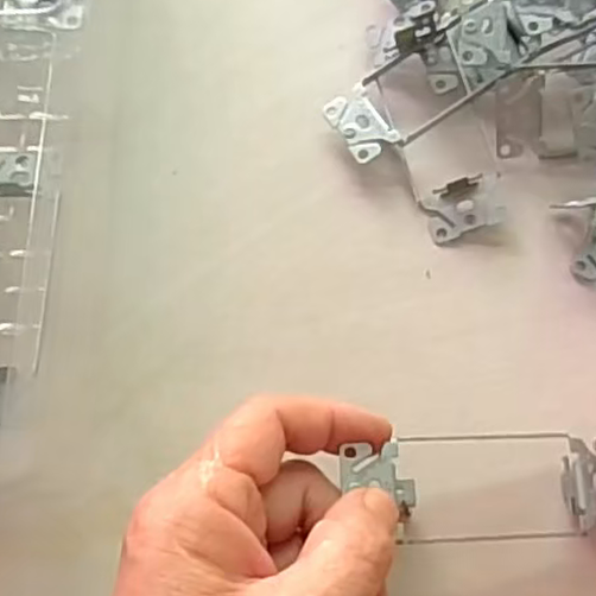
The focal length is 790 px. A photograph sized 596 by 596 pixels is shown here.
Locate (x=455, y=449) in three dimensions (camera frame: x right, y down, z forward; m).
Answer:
(0.060, 0.057, 0.298)

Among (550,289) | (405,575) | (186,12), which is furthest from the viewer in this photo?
(186,12)

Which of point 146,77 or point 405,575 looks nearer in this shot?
point 405,575

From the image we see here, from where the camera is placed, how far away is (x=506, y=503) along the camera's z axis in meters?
0.293

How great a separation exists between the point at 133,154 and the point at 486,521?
0.201 metres

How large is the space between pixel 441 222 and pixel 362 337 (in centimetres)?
5.9

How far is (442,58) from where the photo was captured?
1.119ft

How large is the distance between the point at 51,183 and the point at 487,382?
0.610ft

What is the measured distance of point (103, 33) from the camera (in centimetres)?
34.2

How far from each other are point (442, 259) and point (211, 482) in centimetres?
14.1

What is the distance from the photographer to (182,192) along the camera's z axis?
327mm

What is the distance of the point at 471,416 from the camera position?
299mm

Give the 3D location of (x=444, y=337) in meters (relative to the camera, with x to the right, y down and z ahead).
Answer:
(0.058, 0.016, 0.311)

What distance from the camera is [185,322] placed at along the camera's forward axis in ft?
1.032

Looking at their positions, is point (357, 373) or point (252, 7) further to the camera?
point (252, 7)

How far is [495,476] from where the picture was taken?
295 mm

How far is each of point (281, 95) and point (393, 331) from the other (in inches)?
4.62

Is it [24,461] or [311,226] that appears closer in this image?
[24,461]

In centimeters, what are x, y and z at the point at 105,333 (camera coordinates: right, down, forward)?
(-7.4, 1.3, 30.5)

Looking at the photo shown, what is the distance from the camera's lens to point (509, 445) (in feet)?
0.977

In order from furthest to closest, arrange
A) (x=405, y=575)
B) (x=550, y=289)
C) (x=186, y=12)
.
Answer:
(x=186, y=12) > (x=550, y=289) > (x=405, y=575)

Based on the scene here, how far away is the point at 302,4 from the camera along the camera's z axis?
1.190 ft
